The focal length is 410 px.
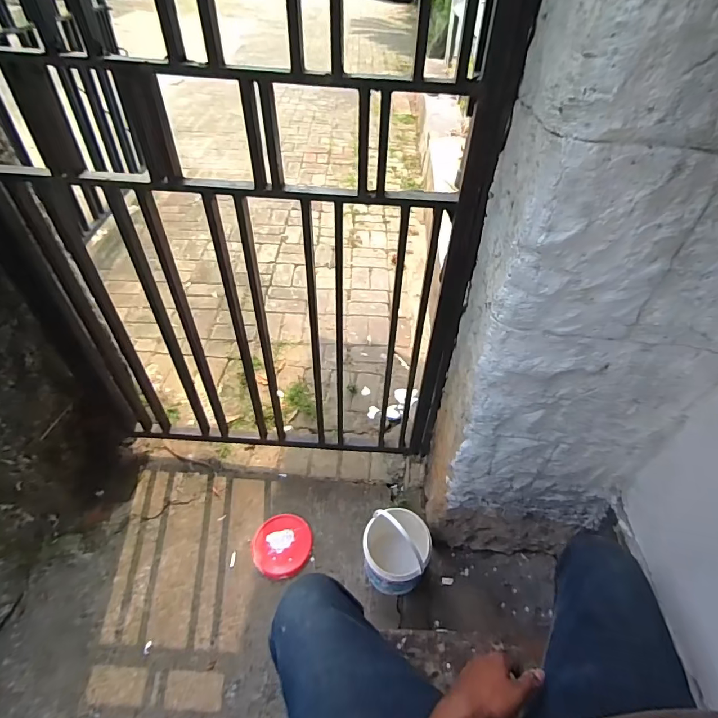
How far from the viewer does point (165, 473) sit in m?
1.484

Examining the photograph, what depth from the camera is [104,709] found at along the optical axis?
108.7 centimetres

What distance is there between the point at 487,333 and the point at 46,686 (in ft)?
4.690

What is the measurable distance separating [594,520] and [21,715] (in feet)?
5.068

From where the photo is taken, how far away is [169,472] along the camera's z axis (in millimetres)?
1487

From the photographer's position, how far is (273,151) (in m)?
0.734

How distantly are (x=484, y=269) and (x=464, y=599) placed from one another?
1.025 metres

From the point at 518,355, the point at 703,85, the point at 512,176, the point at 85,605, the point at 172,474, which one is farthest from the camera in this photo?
the point at 172,474

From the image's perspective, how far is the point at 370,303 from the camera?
2185mm

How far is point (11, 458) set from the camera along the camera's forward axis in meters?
1.140

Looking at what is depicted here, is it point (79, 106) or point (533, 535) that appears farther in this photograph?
point (533, 535)

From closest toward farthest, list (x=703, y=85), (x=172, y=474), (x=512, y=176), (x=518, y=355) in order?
(x=703, y=85) < (x=512, y=176) < (x=518, y=355) < (x=172, y=474)

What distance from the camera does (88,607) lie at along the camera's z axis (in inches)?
48.35

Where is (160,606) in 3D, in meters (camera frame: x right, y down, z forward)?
(-0.569, 0.711, 1.230)

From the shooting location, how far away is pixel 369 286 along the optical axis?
227.7 centimetres

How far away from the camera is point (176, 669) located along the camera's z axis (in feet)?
3.728

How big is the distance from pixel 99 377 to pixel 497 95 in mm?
1283

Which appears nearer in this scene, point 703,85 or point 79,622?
point 703,85

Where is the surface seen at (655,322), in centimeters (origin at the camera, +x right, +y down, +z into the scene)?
(48.1, -6.0, 63.7)

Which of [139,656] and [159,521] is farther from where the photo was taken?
[159,521]

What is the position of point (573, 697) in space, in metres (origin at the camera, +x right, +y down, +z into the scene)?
(0.288, 0.450, 0.552)

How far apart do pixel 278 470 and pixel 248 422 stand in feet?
0.801

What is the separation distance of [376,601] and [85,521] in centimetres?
96.7
